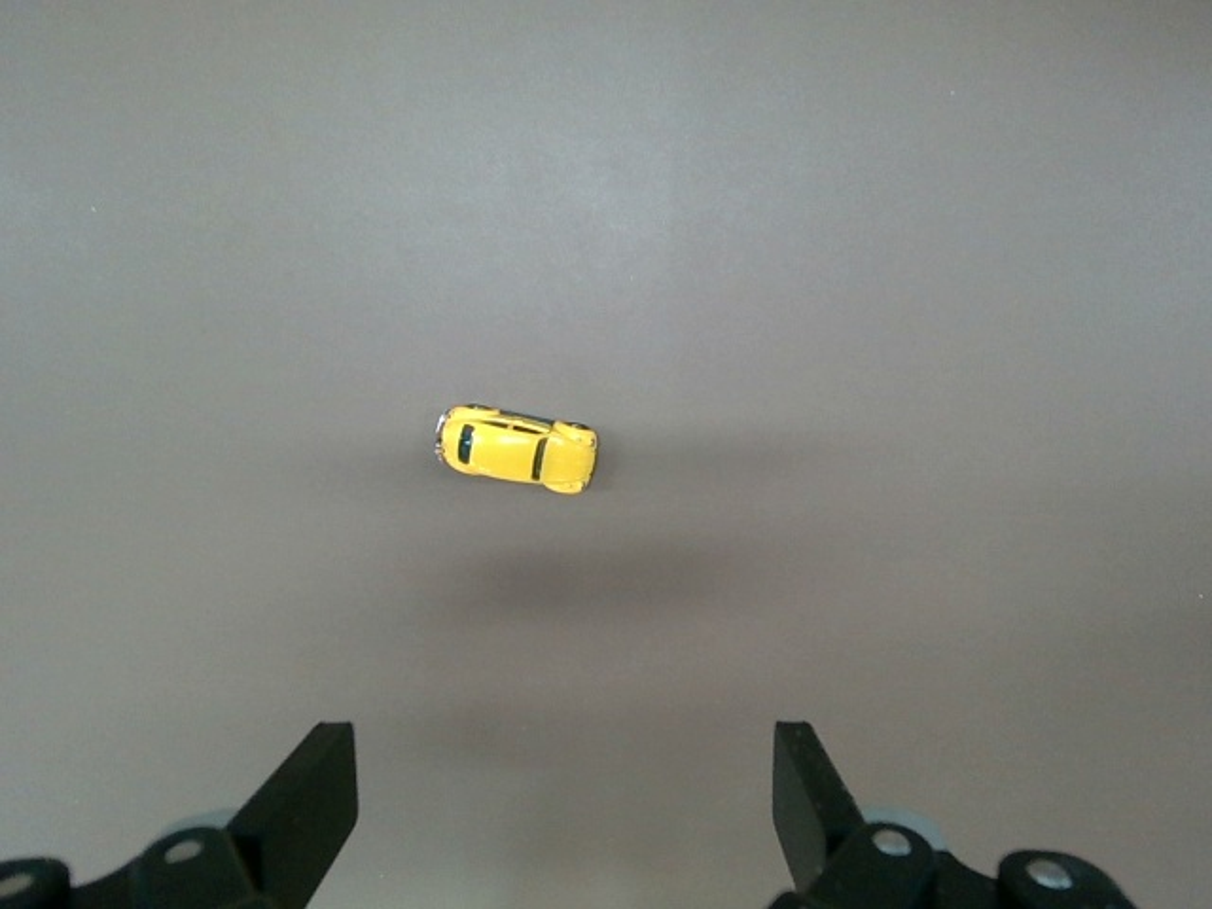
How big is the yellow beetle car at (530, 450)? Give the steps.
True size ≈ 11.1 cm
Endpoints: (436, 433), (596, 463)
Apparent size = √((596 − 436)² + (463 − 433)²) = 163 px
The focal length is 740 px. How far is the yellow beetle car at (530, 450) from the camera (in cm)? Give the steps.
Depth = focal length × true size ÷ apparent size = 740 × 11.1 ÷ 163 = 50.4 cm
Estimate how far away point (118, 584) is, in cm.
53.6
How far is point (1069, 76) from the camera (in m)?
0.483
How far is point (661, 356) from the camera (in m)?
0.514
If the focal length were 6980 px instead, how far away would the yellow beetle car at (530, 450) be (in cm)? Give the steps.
Depth = focal length × true size ÷ apparent size = 6980 × 11.1 ÷ 163 = 475.3 cm
